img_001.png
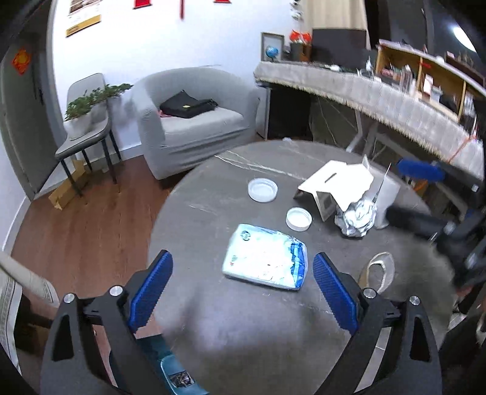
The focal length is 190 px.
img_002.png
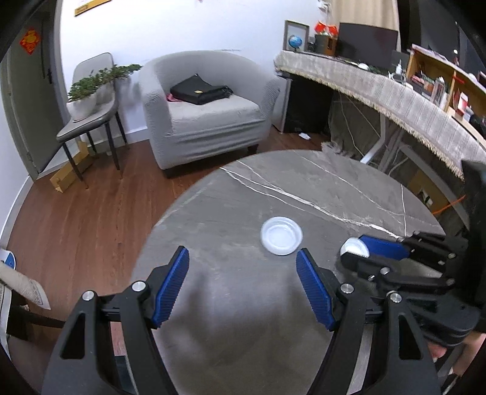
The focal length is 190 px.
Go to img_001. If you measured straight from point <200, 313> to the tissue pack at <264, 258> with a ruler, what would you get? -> 7.8 cm
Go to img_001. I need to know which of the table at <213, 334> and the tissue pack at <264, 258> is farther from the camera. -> the tissue pack
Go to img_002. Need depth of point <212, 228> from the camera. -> 19.0 cm
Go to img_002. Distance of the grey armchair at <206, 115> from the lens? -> 81.4 cm
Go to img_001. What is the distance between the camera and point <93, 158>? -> 121.0 cm
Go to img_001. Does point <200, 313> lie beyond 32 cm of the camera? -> no
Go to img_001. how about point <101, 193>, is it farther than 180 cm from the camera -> no
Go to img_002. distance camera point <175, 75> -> 95.9 cm
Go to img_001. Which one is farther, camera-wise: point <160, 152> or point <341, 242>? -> point <160, 152>
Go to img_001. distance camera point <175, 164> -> 96.3 cm
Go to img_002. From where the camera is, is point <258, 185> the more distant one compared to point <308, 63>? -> no
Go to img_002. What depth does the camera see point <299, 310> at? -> 13.4 cm
